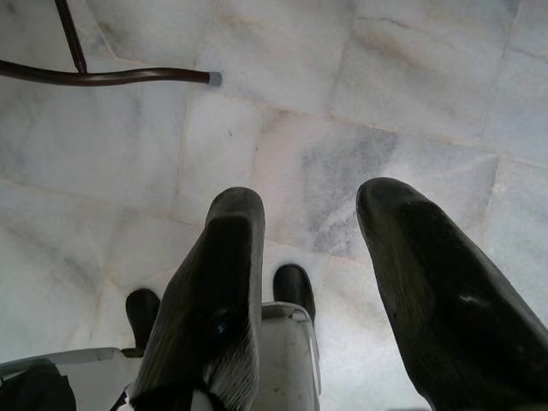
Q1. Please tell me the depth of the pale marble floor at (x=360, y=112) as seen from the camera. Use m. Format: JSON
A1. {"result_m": 0.664}

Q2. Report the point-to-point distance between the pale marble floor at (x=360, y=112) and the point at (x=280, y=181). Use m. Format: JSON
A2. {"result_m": 0.204}

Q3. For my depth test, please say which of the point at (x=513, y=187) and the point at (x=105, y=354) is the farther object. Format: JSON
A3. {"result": "point at (x=513, y=187)"}

